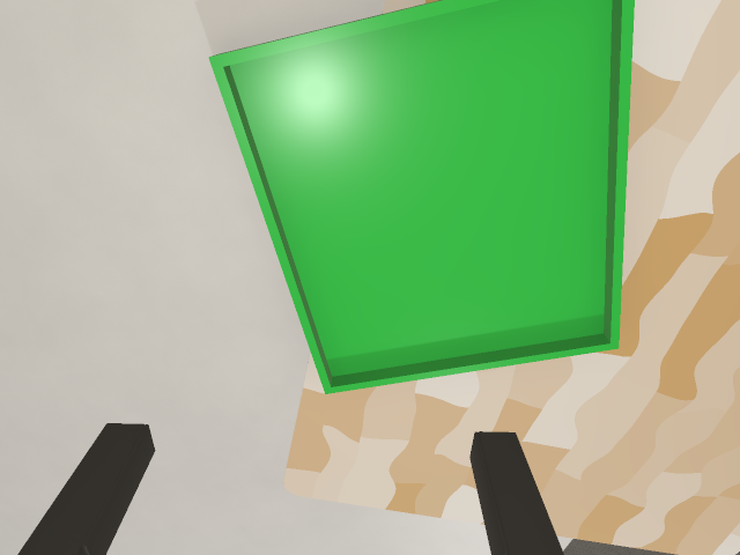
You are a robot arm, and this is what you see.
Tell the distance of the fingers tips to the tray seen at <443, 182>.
The tray seen at <443, 182> sits 20.1 centimeters from the gripper's fingertips.
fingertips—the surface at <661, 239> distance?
The separation between the fingertips and the surface at <661, 239> measures 27.9 centimeters.
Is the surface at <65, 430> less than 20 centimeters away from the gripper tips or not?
no
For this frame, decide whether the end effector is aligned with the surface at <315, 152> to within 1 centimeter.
no
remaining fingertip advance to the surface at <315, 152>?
Depth-wise, along the approach, the surface at <315, 152> lies in front of the fingers by 19.3 centimeters.
